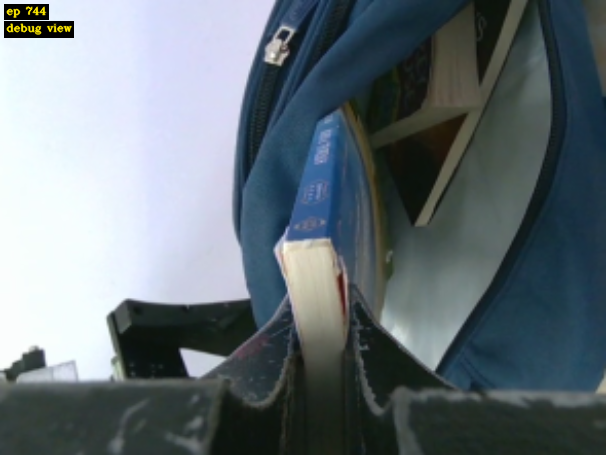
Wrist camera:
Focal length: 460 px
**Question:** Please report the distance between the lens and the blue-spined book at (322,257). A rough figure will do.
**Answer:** Somewhere near 0.10 meters.

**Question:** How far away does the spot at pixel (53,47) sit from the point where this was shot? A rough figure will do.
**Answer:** It's 0.66 meters away.

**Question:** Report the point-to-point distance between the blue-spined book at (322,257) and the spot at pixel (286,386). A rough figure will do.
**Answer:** Just about 0.03 meters.

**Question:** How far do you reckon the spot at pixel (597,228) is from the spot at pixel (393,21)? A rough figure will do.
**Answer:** 0.13 meters or so.

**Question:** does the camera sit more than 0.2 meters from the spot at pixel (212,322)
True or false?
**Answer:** true

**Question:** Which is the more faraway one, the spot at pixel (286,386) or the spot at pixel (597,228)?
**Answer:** The spot at pixel (597,228) is farther.

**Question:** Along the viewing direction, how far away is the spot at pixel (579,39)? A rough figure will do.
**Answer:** The camera is 0.20 meters from the spot at pixel (579,39).

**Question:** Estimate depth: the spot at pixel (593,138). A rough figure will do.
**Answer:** 0.20 meters from the camera.

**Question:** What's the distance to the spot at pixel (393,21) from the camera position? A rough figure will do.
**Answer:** 0.18 meters or so.

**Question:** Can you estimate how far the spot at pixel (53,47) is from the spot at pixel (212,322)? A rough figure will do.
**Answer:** About 0.55 meters.

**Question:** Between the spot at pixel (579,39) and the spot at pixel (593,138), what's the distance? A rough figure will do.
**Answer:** Roughly 0.05 meters.

